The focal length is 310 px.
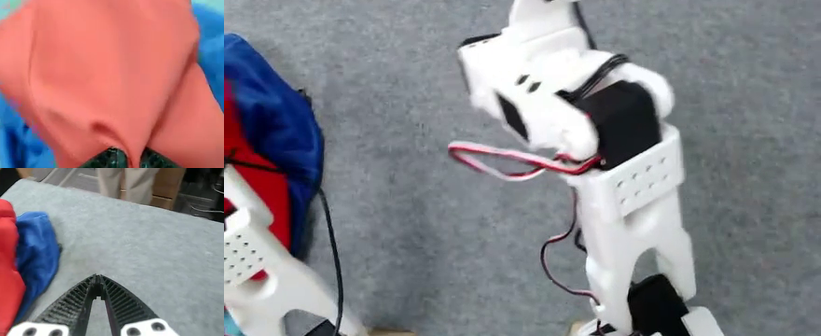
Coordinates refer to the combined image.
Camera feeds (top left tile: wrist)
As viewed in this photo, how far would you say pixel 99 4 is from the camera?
149mm

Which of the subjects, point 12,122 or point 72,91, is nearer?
point 72,91

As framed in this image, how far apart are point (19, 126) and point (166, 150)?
0.574ft

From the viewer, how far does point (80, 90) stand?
0.444ft

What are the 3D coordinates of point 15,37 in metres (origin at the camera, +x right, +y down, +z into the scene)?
(-0.043, -0.021, 0.147)

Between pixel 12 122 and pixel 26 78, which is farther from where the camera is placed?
pixel 12 122

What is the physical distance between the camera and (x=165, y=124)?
14.3 cm

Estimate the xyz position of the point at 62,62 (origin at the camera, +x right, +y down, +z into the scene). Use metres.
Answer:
(-0.022, -0.010, 0.141)

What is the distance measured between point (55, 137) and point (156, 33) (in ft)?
0.220

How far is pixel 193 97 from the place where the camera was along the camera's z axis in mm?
150

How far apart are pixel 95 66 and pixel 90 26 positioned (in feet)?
0.064

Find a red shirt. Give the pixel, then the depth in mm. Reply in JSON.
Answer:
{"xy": [109, 59], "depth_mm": 139}

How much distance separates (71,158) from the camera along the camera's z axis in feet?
0.458

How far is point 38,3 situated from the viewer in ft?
0.499

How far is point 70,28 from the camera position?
0.478 ft

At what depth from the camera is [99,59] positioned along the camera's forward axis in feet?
0.457

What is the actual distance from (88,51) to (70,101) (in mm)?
24
